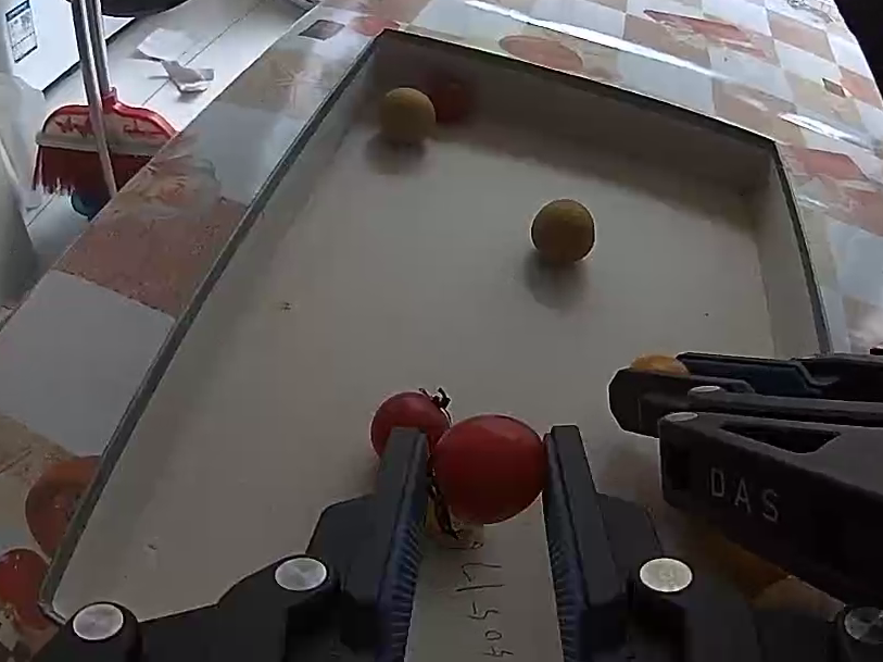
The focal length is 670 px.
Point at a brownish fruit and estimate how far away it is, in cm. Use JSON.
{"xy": [560, 225], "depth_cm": 25.4}
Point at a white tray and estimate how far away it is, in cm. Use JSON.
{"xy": [379, 270], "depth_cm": 24.9}
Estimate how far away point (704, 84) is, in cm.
41.8
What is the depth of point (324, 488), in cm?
18.5
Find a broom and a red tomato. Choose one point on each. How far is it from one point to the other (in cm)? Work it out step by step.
Broom: pixel (96, 147), depth ~ 77.9 cm
Red tomato: pixel (488, 465), depth ~ 11.3 cm
Offset in the image plane ~ 55.8 cm
Depth offset = 77.9 - 11.3 = 66.6 cm
Total distance = sqrt(offset in the image plane**2 + depth offset**2) = sqrt(55.8**2 + 66.6**2) = 86.9 cm
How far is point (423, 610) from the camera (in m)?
0.166
